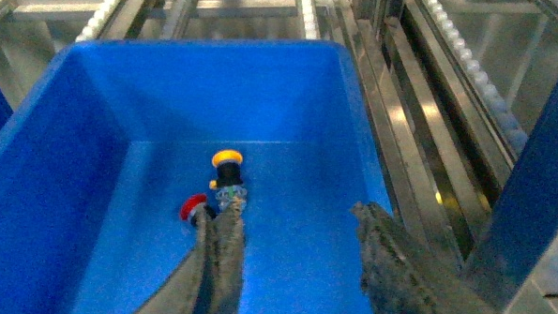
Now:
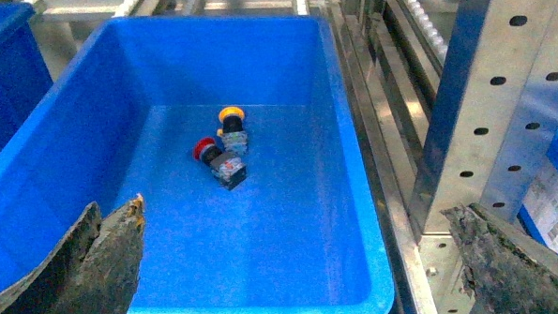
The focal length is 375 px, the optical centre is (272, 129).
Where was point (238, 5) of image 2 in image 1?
[235, 3]
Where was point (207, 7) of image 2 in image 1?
[200, 5]
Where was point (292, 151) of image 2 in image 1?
[301, 207]
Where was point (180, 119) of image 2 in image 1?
[165, 160]
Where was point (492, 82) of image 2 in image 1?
out of view
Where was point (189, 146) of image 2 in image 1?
[176, 201]
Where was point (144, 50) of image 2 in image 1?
[119, 80]
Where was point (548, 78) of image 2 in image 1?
out of view
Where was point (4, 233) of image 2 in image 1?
out of view
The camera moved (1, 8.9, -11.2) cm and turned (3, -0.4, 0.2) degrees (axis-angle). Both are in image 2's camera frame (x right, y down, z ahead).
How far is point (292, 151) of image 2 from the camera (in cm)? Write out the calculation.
Same point in image 1: (301, 207)
Lens distortion: small
Corrected for the turn = (301, 207) rotated by (-3, 0.4, -0.2) degrees = (304, 228)
Shift in y = 228 - 151 = 77 px
Pixels from centre = 228 - 129 = 99 px
Depth = (focal length * move down - pixels from centre * move ahead) / shift = (375 * 8.9 - 99 * (-11.2)) / 77 = (3337.5 - (-1108.8)) / 77 = 4446.3 / 77 = 57.7 cm
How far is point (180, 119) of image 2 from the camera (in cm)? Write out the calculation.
Same point in image 1: (165, 160)
Lens distortion: small
Corrected for the turn = (165, 160) rotated by (-3, 0.4, -0.2) degrees = (167, 180)
Shift in y = 180 - 119 = 61 px
Pixels from centre = 180 - 129 = 51 px
Depth = (focal length * move down - pixels from centre * move ahead) / shift = (375 * 8.9 - 51 * (-11.2)) / 61 = (3337.5 - (-571.2)) / 61 = 3908.7 / 61 = 64.1 cm
